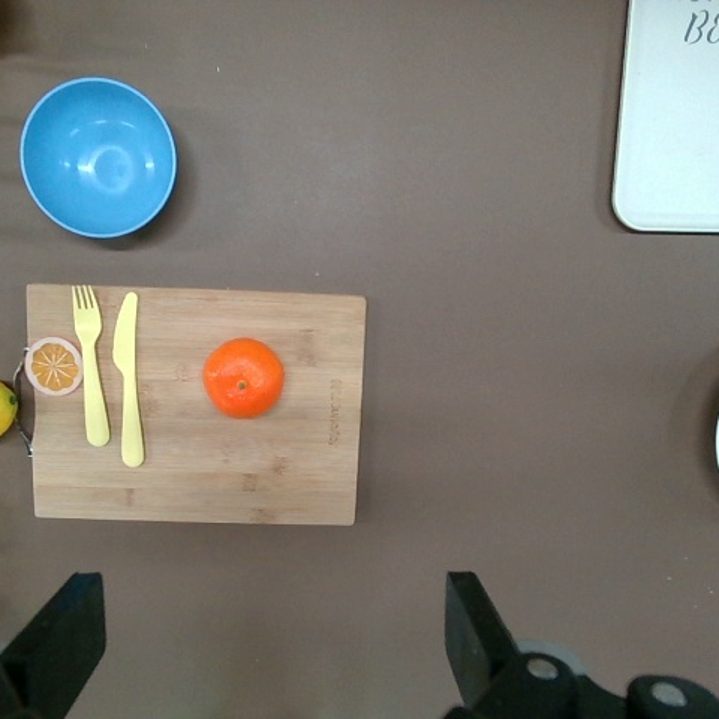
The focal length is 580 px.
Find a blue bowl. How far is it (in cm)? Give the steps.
Pixel: (96, 150)
Opposite edges: (98, 78), (98, 237)
Span in pixels = 237 - 78 = 159 px
True span ≈ 13.7 cm
Depth = focal length * true span / span in pixels = 580 * 13.7 / 159 = 50.0 cm
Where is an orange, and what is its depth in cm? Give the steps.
Pixel: (243, 375)
Opposite edges: (222, 344), (266, 410)
Span in pixels = sqrt((266 - 222)^2 + (410 - 344)^2) = 79 px
True span ≈ 7.3 cm
Depth = focal length * true span / span in pixels = 580 * 7.3 / 79 = 53.6 cm
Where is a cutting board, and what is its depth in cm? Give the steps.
Pixel: (276, 468)
Opposite edges: (35, 400), (359, 411)
Span in pixels = sqrt((359 - 35)^2 + (411 - 400)^2) = 324 px
True span ≈ 32.4 cm
Depth = focal length * true span / span in pixels = 580 * 32.4 / 324 = 58.0 cm
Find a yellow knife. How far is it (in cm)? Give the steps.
Pixel: (123, 345)
Opposite edges: (123, 300), (130, 466)
Span in pixels = sqrt((130 - 123)^2 + (466 - 300)^2) = 166 px
True span ≈ 16.6 cm
Depth = focal length * true span / span in pixels = 580 * 16.6 / 166 = 58.0 cm
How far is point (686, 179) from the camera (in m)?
0.578
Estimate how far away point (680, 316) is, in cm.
60.0
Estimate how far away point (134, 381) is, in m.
0.572
